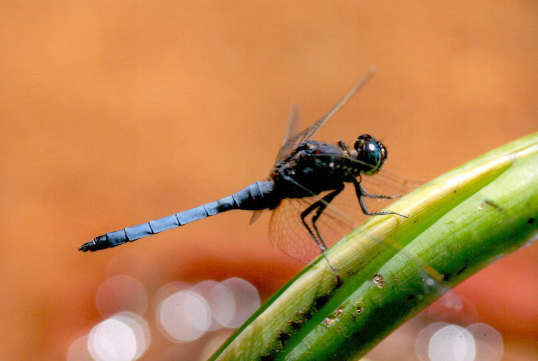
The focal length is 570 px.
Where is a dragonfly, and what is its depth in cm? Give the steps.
Pixel: (296, 191)
Edges: (81, 250), (382, 164)
Size in the image = √((382 - 81)² + (250 - 164)²) = 313 px
Physical size ≈ 3.3 cm
Depth = focal length × physical size / size in the image = 570 × 3.3 / 313 = 6.0 cm
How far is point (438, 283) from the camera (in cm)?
3.9
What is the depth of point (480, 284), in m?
0.081
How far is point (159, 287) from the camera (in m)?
0.084
